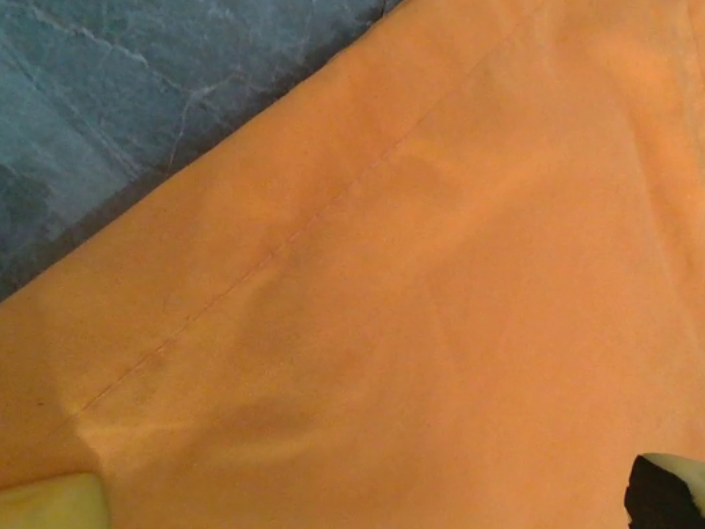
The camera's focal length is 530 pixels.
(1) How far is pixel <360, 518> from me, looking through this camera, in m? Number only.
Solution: 0.13
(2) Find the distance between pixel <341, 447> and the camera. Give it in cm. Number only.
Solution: 12
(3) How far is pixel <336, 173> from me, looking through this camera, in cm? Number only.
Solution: 12
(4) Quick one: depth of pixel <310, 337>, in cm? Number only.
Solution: 12
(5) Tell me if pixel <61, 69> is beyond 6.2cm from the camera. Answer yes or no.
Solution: yes
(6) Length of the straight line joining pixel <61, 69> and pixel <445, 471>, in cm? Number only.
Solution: 13
